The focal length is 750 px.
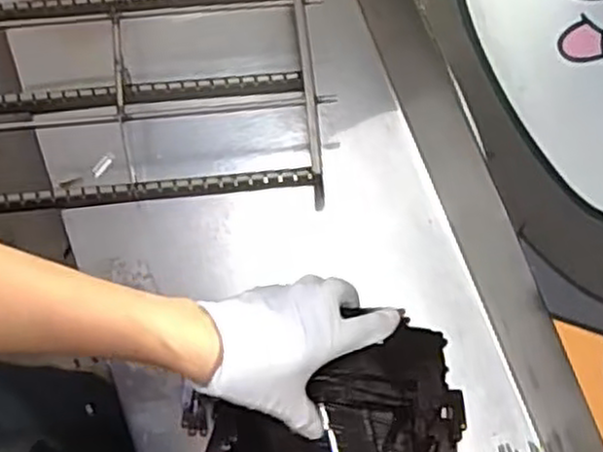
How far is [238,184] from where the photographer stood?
0.627m

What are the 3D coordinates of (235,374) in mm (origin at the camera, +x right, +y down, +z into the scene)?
(-42, 97, 480)

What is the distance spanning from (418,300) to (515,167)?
16.2 cm

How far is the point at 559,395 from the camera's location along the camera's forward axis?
1.871 ft

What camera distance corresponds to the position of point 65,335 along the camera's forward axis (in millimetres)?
442

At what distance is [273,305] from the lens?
1.703ft

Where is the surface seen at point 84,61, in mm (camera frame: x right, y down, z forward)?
(-205, -154, 726)

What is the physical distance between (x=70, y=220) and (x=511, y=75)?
36.9 centimetres

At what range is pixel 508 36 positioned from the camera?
50.7 cm

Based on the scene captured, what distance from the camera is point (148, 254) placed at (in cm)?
61.6

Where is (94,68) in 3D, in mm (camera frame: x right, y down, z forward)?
(-196, -149, 729)

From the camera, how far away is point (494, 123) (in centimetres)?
49.3

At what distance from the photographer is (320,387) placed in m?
0.535

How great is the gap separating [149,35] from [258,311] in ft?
0.926

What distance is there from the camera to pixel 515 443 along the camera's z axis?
0.567 m

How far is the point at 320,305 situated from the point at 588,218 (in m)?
0.191

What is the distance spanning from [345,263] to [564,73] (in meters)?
0.226

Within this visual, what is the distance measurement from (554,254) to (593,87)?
119 millimetres
